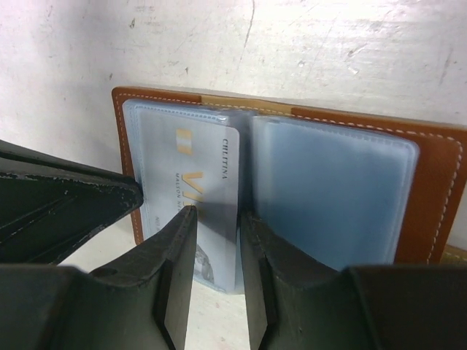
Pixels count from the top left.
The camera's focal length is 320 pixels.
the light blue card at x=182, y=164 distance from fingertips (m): 0.028
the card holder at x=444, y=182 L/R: right
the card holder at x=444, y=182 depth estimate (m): 0.101
